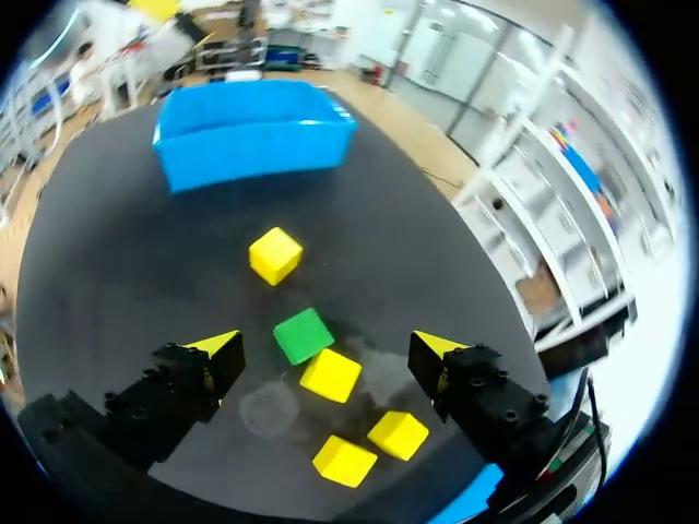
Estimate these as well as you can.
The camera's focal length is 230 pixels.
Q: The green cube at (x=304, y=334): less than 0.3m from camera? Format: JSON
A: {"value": true}
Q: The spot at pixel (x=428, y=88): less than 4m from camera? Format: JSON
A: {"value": true}
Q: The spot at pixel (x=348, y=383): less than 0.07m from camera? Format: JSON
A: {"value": false}
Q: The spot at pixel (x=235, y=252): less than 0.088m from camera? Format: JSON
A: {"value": false}
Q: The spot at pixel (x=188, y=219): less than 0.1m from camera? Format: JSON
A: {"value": false}
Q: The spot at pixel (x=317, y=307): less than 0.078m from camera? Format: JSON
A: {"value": false}
